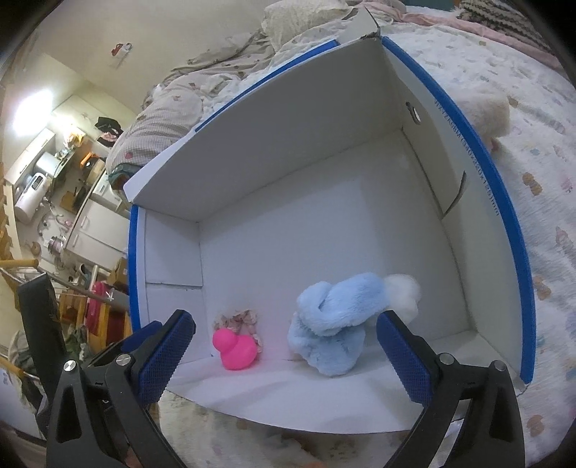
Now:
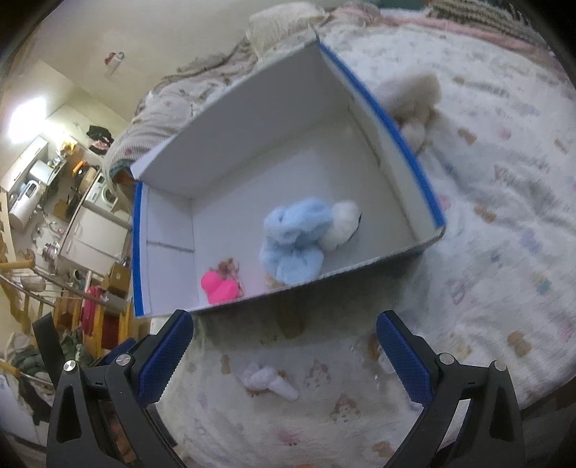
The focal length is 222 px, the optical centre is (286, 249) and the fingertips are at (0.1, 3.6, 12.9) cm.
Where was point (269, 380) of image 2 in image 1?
[294, 455]
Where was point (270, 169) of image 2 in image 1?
[299, 199]
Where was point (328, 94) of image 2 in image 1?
[382, 108]
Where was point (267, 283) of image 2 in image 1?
[294, 357]
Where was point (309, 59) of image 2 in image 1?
[363, 57]
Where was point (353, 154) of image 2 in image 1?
[410, 196]
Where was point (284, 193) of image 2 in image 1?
[317, 238]
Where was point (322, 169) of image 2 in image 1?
[368, 212]
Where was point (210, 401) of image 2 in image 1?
[224, 451]
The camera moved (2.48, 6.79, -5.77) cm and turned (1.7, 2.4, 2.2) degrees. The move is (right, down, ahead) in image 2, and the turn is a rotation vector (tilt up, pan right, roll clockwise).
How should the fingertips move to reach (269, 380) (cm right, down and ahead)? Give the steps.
In image 1: (294, 455)
Lens distortion: too large to triangulate
Estimated depth ~ 19.4 cm
Right of the camera ~ -1.7 cm
Down from the camera ~ 13.1 cm
From the fingertips = (right, down, depth) - fingertips = (-1.7, 13.1, 19.4) - (0.1, 3.6, 12.9) = (-1.8, 9.5, 6.5) cm
If I closed now, would that point be between the fingertips? no
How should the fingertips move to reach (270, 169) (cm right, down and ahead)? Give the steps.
In image 1: (299, 199)
Lens distortion: too large to triangulate
Estimated depth ~ 30.9 cm
Right of the camera ~ -2.3 cm
Down from the camera ~ -11.8 cm
From the fingertips = (right, down, depth) - fingertips = (-2.3, -11.8, 30.9) - (0.1, 3.6, 12.9) = (-2.4, -15.4, 18.0) cm
If I closed now, would that point be between the fingertips? no
